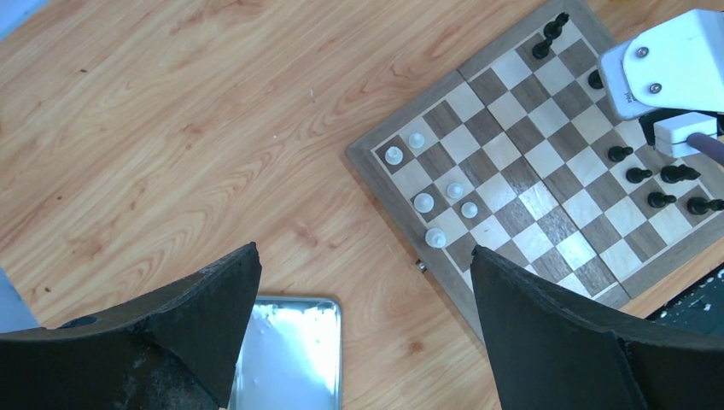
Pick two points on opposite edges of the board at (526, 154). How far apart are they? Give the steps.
True size ≈ 28.4 cm
Opposite edges: (462, 65), (630, 297)
Size in the image = √((630 − 462)² + (297 − 65)²) = 286 px
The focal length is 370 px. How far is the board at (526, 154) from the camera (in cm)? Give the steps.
Depth = focal length × true size / size in the image = 370 × 28.4 / 286 = 36.7 cm
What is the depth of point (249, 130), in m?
0.420
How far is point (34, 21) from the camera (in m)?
0.445
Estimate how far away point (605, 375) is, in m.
0.066
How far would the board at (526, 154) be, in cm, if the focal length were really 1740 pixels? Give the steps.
Depth = focal length × true size / size in the image = 1740 × 28.4 / 286 = 172.8 cm
